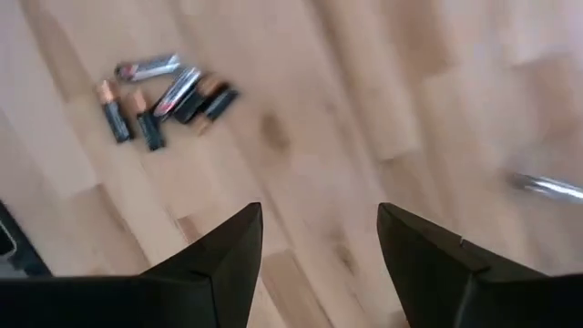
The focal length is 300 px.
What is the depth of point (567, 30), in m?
0.22
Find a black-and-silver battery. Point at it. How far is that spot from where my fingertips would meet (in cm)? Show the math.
Where the fingertips would meet: at (325, 214), depth ≈ 10.9 cm
Black-and-silver battery: at (132, 72), depth ≈ 23.2 cm
Ahead = object depth - fingertip depth = 23.2 - 10.9 = 12.3 cm
Right of the fingertips ≈ -14.0 cm
Down from the fingertips ≈ -9.1 cm
Total distance = √(ahead² + right² + down²) = √(12.3² + (-14.0)² + (-9.1)²) = 20.7 cm
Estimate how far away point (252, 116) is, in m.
0.24
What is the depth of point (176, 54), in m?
0.23
